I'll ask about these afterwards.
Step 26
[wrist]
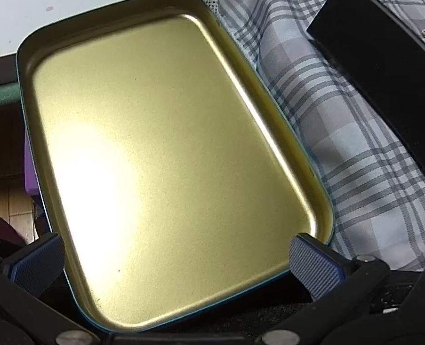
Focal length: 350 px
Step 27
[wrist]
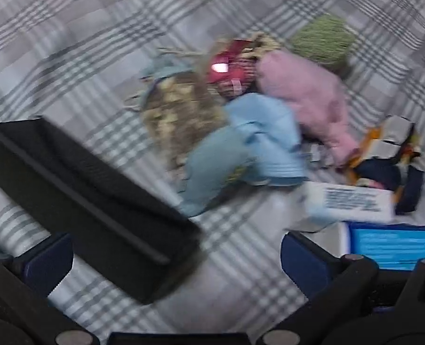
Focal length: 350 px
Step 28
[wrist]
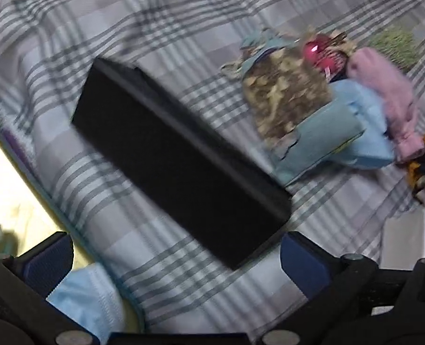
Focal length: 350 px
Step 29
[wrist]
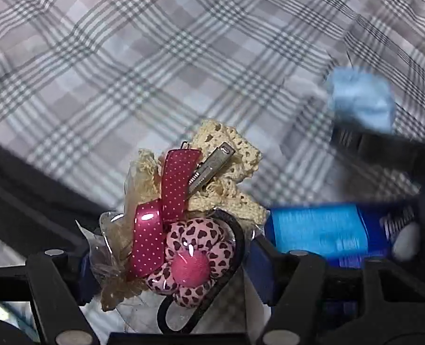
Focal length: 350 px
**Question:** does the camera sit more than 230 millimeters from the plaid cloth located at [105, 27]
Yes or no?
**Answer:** yes

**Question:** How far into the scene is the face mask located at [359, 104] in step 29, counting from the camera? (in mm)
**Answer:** 263

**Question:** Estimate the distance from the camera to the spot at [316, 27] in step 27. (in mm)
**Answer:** 301

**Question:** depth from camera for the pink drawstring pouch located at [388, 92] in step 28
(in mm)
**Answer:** 269

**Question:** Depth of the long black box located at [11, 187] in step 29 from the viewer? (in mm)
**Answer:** 230

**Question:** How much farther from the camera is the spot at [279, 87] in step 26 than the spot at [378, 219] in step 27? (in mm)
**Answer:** 63

